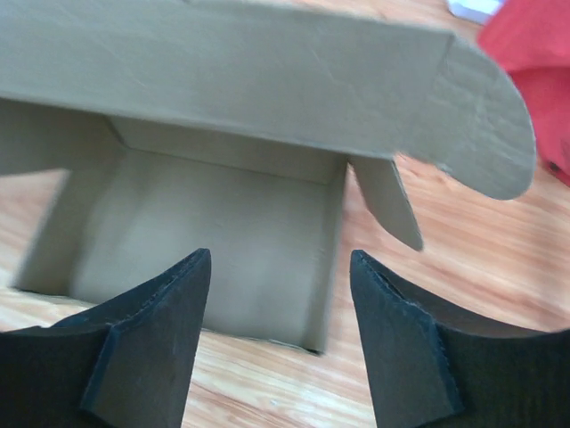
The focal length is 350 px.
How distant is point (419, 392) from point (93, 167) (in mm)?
366

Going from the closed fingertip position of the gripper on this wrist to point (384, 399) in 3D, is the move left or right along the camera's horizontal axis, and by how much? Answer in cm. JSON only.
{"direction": "right", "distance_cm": 3.5}

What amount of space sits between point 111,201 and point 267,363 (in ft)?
0.766

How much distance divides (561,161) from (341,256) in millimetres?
291

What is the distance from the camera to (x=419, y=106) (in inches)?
5.78

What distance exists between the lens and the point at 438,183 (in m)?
0.413

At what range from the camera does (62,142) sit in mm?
298

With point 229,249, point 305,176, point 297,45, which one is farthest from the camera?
point 305,176

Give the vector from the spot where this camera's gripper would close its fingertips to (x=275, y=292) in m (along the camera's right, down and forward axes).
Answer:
(-0.001, 0.062, 0.200)

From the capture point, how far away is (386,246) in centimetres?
37.7

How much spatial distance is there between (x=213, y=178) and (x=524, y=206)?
36.9cm

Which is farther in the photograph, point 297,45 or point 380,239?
point 380,239

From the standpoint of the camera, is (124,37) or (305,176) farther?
(305,176)

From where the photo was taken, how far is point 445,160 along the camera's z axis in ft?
0.529

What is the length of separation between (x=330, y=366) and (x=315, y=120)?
252 millimetres

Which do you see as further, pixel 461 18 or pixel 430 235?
pixel 461 18

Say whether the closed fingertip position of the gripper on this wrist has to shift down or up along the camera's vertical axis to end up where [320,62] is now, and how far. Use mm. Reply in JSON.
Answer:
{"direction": "up", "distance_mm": 80}

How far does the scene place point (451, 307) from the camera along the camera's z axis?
0.086 meters

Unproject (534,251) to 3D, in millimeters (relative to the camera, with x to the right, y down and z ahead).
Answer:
(287, 44, 389)

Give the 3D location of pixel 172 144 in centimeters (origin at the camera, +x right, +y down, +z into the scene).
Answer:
(-11.9, -7.3, 37.3)

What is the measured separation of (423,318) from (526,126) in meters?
0.107

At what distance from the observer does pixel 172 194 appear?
0.380m

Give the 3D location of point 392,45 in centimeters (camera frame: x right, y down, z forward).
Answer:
(4.1, -6.2, 13.0)

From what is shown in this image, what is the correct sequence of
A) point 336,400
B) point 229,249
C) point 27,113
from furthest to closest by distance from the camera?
point 229,249 → point 336,400 → point 27,113

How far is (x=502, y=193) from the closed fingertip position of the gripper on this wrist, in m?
0.112

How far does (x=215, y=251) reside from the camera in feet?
1.181

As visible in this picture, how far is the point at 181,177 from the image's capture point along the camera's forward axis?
0.389m
